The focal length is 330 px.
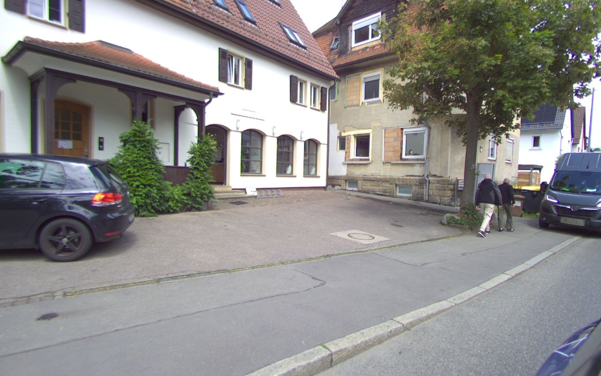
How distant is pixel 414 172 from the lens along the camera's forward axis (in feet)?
56.4

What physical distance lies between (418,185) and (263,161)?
27.3 feet

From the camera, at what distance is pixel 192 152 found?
9.56 m

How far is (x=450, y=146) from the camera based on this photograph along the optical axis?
15.9 meters

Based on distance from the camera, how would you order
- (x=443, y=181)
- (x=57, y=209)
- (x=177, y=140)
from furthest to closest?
(x=443, y=181), (x=177, y=140), (x=57, y=209)

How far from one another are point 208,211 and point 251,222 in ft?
5.15

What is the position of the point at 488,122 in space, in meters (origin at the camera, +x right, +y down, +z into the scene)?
(7.19, -2.40, 12.60)

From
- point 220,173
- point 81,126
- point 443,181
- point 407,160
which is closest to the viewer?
point 81,126

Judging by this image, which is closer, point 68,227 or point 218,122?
point 68,227

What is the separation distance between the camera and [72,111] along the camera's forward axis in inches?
341

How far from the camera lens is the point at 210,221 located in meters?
8.10

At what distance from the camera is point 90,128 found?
8887mm

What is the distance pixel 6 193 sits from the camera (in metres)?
4.44

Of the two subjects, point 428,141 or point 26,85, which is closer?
point 26,85

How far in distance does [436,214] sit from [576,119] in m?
40.4

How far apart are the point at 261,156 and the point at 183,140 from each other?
12.5 ft

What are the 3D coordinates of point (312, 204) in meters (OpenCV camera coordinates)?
(0.46, 0.59, 12.18)

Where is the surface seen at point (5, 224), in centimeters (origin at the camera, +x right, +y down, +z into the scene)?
(-397, 47, 443)

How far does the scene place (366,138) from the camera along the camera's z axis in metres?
21.4

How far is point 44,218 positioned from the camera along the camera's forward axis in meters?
4.56

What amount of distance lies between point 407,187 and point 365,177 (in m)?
2.59

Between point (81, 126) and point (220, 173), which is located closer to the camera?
point (81, 126)

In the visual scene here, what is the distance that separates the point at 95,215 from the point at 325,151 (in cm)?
1333
